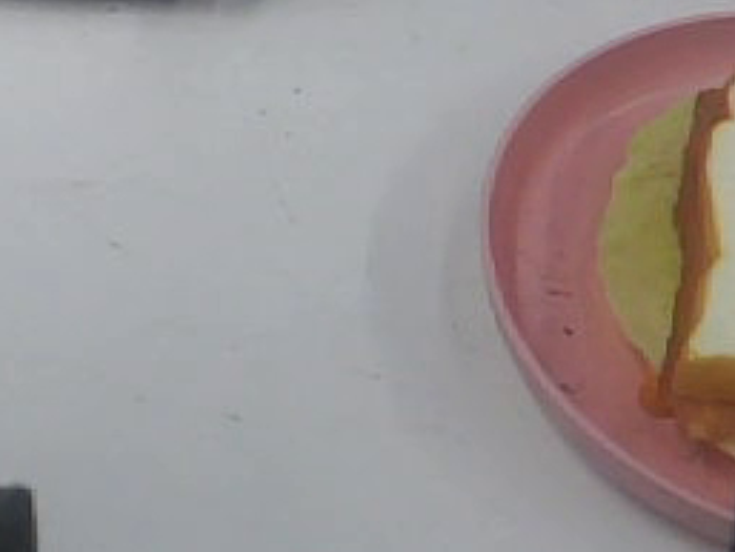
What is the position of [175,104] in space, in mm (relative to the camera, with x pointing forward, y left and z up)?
(522, 70, 63)

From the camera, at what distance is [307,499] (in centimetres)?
41.5

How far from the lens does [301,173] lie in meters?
0.497

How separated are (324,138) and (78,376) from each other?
0.126 m

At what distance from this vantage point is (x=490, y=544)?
1.326 ft

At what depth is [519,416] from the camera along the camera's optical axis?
431mm

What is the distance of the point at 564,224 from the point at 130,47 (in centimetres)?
18.7

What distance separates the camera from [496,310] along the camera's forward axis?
1.388ft

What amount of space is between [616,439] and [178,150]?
190 millimetres

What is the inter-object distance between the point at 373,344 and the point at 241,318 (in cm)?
4.4

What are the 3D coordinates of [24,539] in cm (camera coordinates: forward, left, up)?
(11.5, 2.7, -2.1)

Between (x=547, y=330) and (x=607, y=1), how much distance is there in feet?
0.552

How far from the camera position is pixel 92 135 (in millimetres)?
513

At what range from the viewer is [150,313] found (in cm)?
46.1

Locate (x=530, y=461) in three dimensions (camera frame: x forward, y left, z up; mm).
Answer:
(421, -48, -54)

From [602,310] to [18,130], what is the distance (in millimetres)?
221

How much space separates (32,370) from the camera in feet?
1.469

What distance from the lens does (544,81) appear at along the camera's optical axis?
1.720 feet
